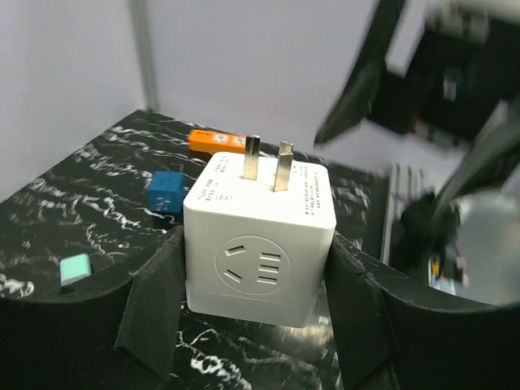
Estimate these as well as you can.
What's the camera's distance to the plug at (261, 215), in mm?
It's 116 mm away.
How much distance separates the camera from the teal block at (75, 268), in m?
The depth is 0.502 m.
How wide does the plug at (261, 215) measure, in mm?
It's about 57 mm across.
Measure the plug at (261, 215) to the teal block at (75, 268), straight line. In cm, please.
Roughly 49.9 cm.
